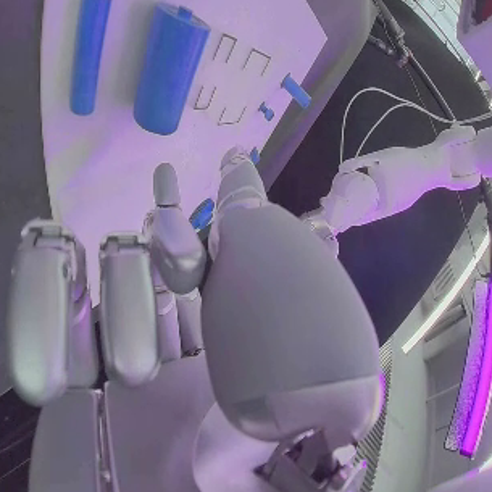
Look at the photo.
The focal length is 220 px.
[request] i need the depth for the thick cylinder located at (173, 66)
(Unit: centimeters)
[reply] 10.2 cm
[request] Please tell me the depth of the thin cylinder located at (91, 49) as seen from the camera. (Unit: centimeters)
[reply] 8.1 cm
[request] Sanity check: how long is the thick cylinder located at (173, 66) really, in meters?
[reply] 0.060 m
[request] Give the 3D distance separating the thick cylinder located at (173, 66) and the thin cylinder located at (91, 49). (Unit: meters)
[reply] 0.043 m
